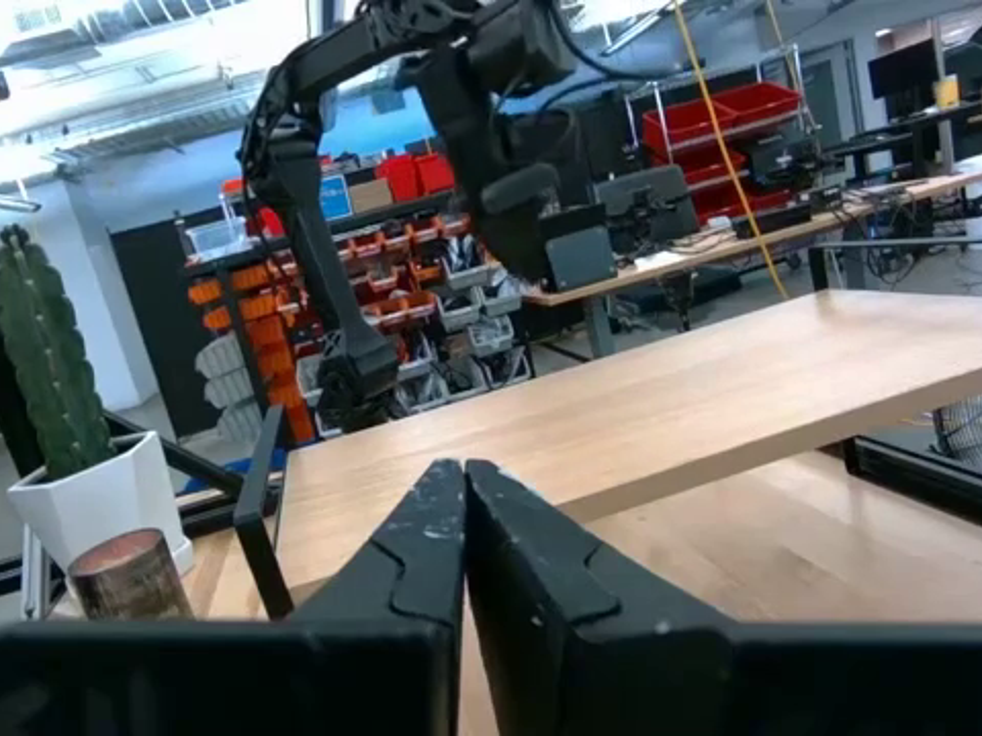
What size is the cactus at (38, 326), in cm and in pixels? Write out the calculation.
Actual size ≈ 23.6 cm
Edges: (6, 227), (85, 468)
Size in the image = √((85 - 6)² + (468 - 227)²) = 254 px
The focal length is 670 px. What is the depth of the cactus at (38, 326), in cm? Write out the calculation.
Distance from the camera = focal length · actual size / size in the image = 670 · 23.6 / 254 = 62.3 cm
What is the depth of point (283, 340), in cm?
279.0
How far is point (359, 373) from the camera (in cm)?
73.8
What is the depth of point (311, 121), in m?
0.714
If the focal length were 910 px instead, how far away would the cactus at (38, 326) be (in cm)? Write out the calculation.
Distance from the camera = focal length · actual size / size in the image = 910 · 23.6 / 254 = 84.6 cm
